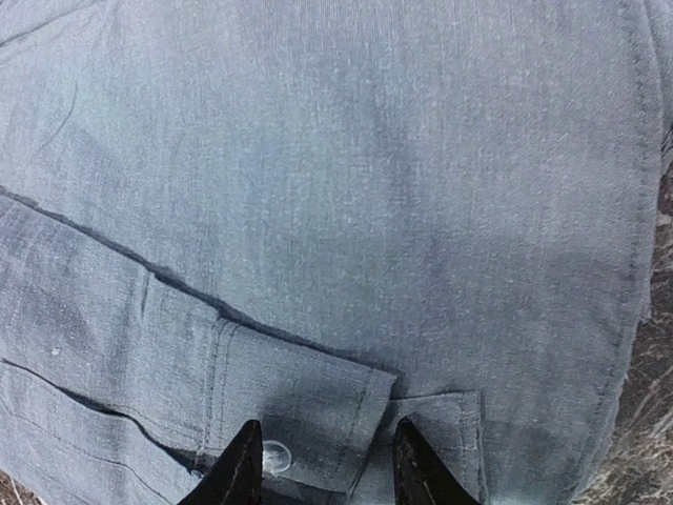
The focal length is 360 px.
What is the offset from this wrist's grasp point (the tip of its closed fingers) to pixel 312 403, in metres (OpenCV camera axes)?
(-0.004, -0.010, 0.002)

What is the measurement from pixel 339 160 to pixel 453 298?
0.157 feet

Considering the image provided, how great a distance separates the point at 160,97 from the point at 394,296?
0.346 ft

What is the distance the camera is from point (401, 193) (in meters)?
0.09

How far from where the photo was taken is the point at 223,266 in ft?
0.34

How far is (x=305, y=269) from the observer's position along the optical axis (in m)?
0.10

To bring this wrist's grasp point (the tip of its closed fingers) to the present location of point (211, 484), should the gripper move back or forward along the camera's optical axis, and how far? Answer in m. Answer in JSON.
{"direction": "back", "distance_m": 0.033}

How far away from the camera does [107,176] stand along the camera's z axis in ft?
0.38

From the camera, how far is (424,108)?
0.300 ft

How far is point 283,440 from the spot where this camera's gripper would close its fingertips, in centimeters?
1.5

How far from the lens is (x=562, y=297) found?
3.34 inches

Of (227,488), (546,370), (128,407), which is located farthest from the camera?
(128,407)

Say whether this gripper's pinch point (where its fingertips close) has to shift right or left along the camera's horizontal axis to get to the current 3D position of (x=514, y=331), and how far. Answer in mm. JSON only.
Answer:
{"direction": "right", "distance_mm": 51}

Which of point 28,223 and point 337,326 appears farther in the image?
point 28,223

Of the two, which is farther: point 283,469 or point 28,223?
point 28,223

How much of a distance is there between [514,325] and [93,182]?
0.499 feet

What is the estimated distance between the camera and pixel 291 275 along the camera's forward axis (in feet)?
0.32

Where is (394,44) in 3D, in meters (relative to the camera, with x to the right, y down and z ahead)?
(0.020, -0.061, 0.093)

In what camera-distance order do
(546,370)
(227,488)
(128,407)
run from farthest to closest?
1. (128,407)
2. (546,370)
3. (227,488)

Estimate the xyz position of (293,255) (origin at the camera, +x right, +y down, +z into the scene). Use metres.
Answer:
(-0.009, 0.000, 0.098)

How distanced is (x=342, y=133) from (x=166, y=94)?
68mm

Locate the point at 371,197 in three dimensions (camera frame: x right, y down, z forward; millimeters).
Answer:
(12, -15, 94)

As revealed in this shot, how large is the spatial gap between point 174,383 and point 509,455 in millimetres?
107

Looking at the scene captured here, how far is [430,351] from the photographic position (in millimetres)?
92

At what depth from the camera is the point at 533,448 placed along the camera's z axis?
0.09 m

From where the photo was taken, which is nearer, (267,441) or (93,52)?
(267,441)

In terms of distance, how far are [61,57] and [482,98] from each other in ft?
0.61
